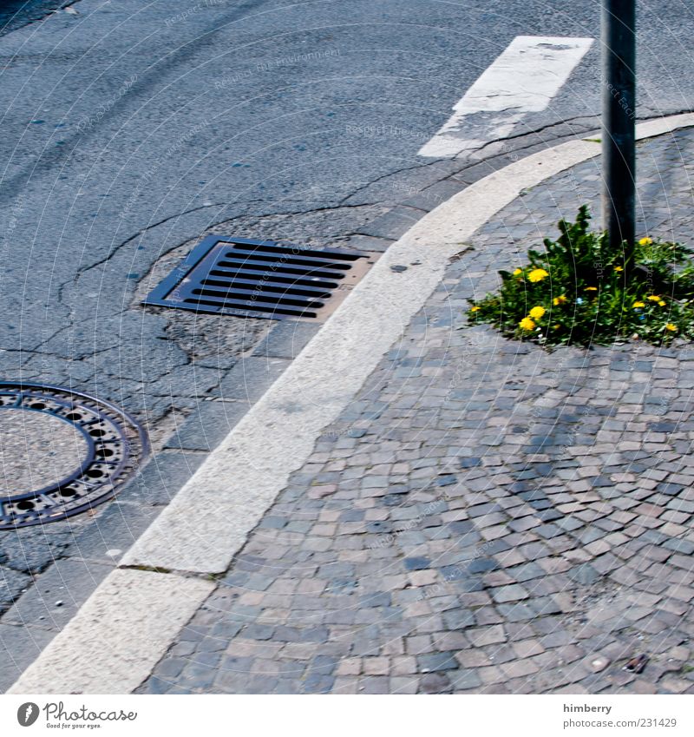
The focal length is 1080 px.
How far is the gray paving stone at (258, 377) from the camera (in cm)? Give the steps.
Endpoints: (219, 397), (290, 361)
True size: about 37.2 cm
Size in pixels = sqrt((290 - 219)^2 + (397 - 361)^2) = 80 px
Distance from the camera = focal length * true size / size in pixels = 1080 * 37.2 / 80 = 502.2 cm
